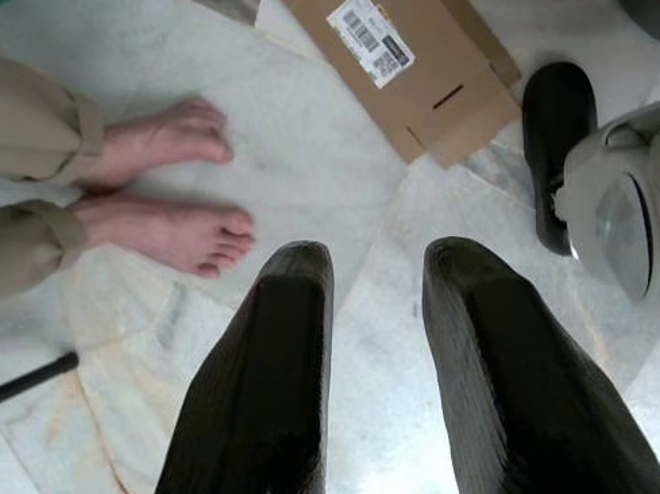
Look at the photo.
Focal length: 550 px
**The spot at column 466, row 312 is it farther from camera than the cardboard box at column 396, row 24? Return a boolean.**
false

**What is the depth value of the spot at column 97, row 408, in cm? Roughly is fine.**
roughly 79 cm

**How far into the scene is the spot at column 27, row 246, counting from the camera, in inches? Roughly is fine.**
roughly 21 in

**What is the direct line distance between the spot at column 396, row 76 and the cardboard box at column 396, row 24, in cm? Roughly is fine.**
roughly 5 cm

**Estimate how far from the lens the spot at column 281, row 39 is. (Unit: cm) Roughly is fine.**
roughly 61 cm

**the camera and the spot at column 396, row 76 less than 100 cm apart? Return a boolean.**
true

